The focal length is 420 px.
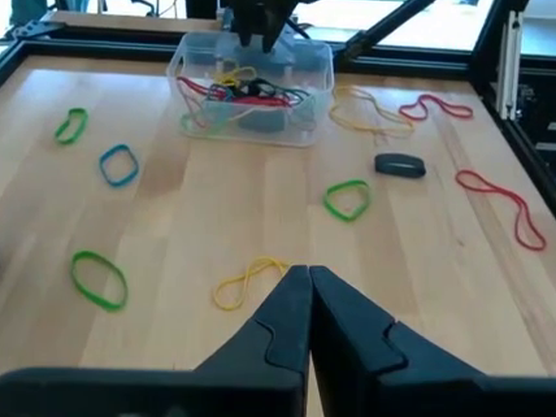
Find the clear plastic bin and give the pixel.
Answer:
(313, 65)

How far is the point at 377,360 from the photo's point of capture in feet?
0.203

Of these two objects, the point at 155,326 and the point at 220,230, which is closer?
the point at 155,326

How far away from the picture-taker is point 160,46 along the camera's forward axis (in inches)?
26.55

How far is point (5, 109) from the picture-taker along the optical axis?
0.543 metres

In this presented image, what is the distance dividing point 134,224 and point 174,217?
0.041 m

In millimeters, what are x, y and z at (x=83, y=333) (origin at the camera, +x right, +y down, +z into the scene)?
(-160, 103, 336)

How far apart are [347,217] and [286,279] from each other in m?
0.365

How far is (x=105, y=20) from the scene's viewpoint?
2.401 ft

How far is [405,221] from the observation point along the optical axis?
0.458 meters

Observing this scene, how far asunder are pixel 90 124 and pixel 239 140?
0.646ft

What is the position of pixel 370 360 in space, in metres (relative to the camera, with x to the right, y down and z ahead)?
(0.014, 0.022, 0.062)

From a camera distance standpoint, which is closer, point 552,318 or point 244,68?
point 552,318

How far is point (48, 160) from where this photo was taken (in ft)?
1.575

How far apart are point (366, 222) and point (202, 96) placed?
0.811 feet

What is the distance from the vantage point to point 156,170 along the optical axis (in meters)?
0.483

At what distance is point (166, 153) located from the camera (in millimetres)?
506

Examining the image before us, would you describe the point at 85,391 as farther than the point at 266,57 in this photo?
No
